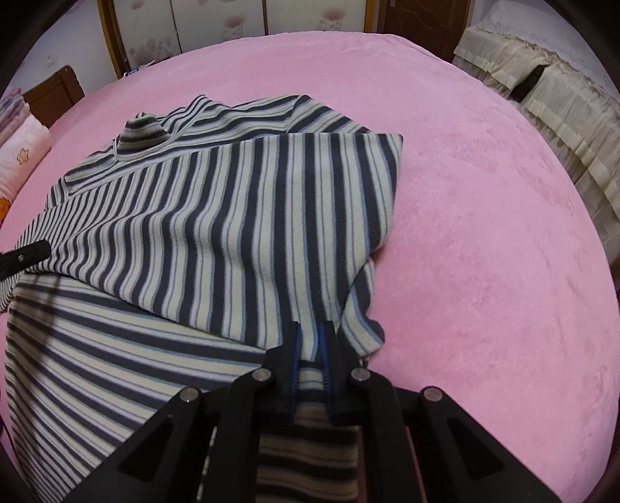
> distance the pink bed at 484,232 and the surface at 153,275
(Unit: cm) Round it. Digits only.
24
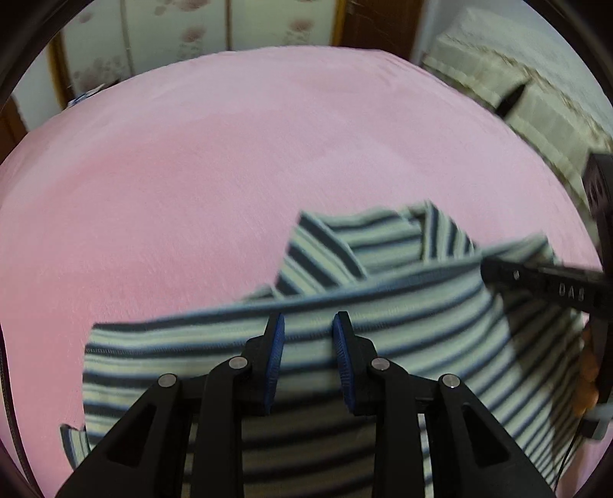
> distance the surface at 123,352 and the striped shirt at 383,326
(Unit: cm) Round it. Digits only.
14
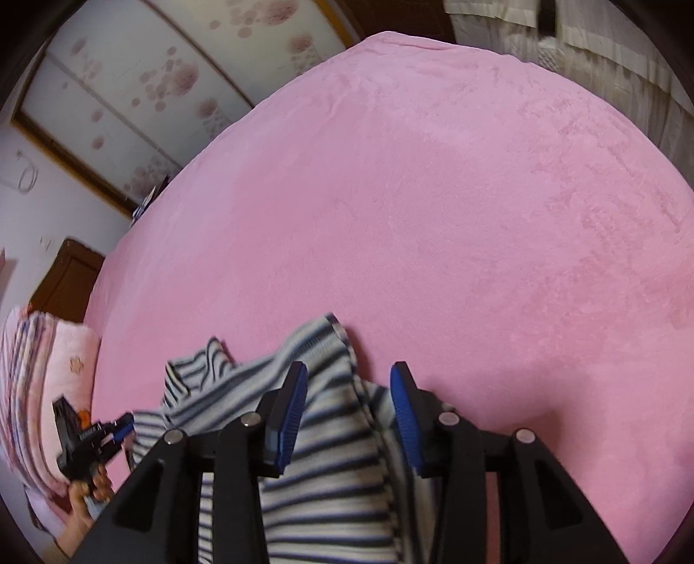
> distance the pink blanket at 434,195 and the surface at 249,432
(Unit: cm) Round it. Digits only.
23
